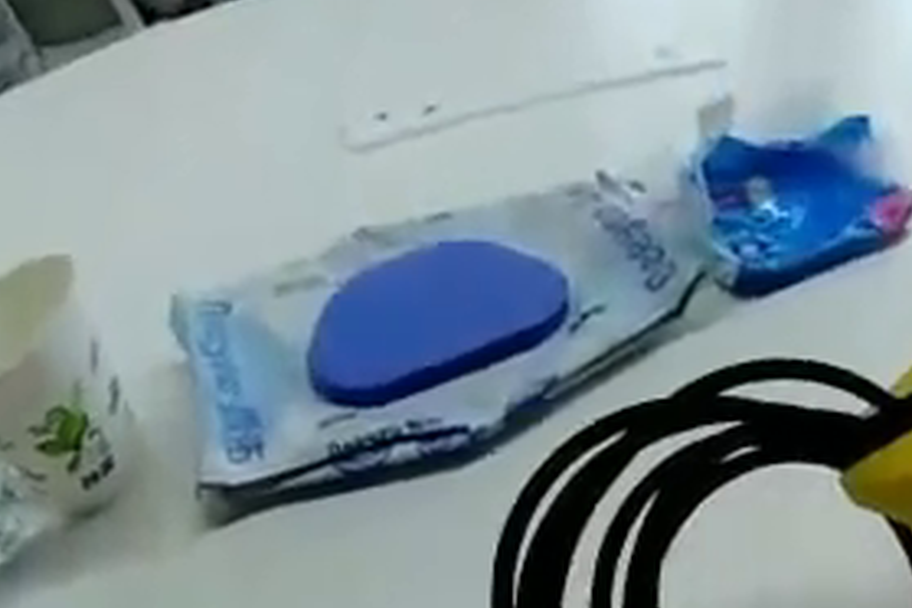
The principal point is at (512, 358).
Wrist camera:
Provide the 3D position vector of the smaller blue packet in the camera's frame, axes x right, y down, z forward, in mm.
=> 121, -81, 328
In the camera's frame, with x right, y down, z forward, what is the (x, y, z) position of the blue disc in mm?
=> -47, -23, 279
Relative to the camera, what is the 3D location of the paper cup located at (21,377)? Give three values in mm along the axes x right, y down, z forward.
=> -176, 3, 176
